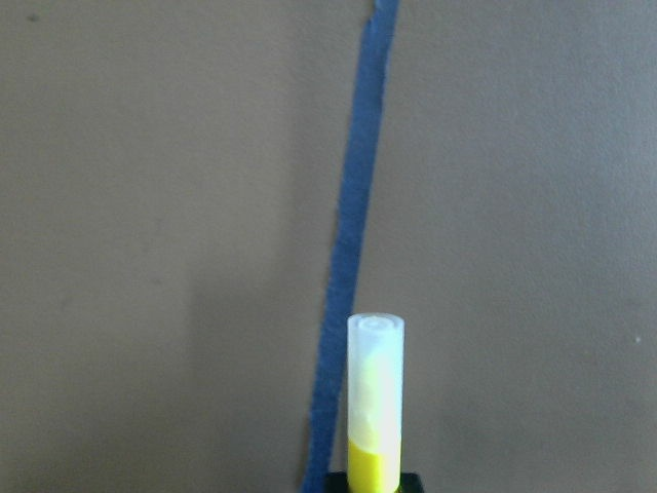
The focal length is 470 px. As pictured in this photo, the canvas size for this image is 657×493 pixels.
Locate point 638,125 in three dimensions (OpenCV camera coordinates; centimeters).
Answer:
(10.1, -3.9, 15.5)

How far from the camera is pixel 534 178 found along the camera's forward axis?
0.516 ft

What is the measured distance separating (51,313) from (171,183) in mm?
63

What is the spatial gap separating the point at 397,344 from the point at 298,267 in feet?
0.161

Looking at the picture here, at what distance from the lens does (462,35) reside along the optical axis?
0.152 metres

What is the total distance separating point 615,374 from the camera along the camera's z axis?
16.5 cm

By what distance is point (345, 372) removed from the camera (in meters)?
0.165

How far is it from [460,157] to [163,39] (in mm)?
104

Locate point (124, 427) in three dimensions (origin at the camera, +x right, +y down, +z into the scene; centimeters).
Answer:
(-7.3, 6.5, 16.9)

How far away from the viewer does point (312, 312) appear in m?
0.164

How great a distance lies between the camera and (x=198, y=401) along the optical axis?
0.168m

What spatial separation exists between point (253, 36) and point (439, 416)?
0.470 feet

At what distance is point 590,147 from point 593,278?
0.145 ft

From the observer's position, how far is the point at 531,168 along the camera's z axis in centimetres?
15.7

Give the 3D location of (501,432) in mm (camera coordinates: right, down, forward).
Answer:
(61, 66, 168)

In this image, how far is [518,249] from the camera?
0.525 feet

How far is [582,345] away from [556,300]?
19 mm

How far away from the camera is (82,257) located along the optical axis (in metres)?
0.162
